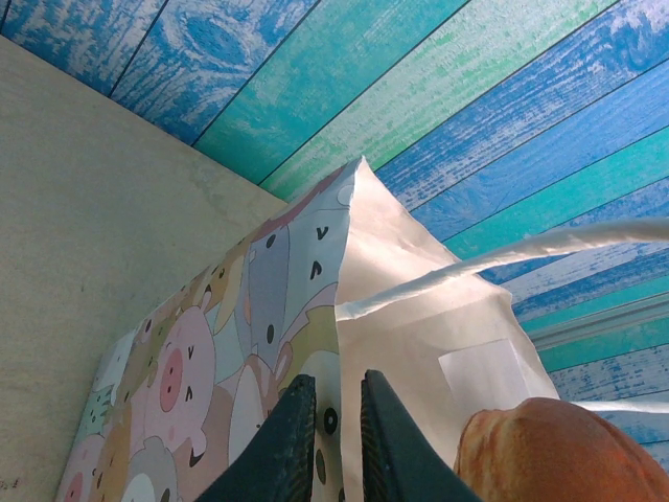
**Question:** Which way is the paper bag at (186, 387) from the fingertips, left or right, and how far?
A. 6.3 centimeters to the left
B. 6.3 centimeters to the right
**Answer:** A

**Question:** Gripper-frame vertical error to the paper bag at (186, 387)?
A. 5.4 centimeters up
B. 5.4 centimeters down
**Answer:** B

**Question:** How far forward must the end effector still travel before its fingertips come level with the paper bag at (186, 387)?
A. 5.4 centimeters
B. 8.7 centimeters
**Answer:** A

